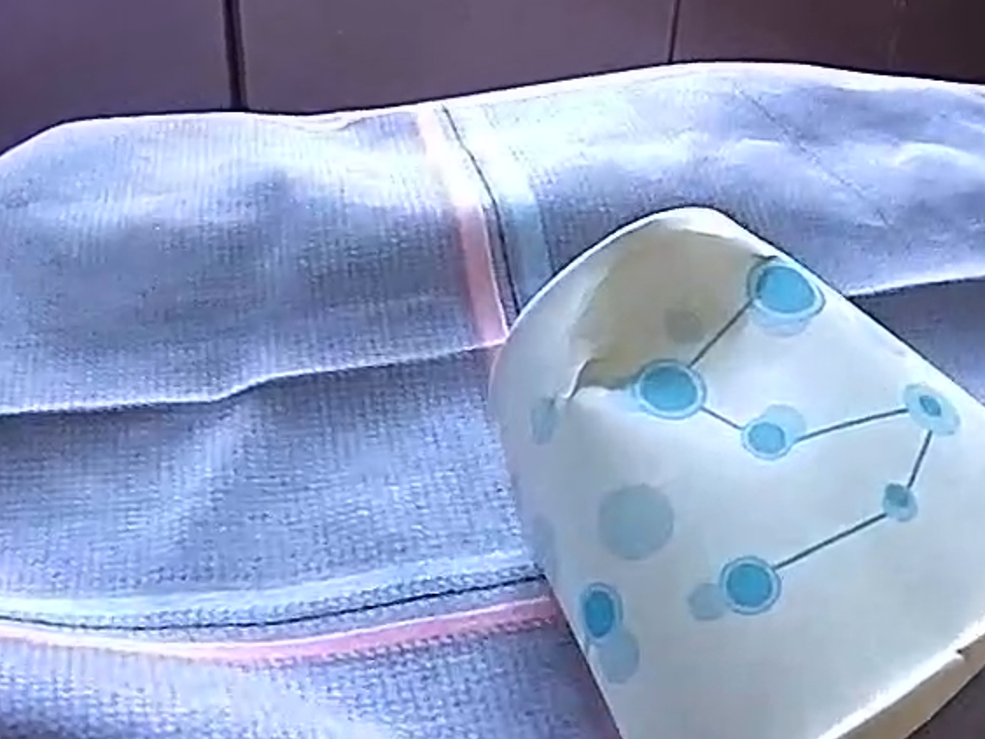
Question: Is the cup closer to the image's left edge than to its right edge?
Answer: No

Question: To push the cup off the nearer of the photo's left and right edges, which side of it do I poke, left or right?
Answer: Left

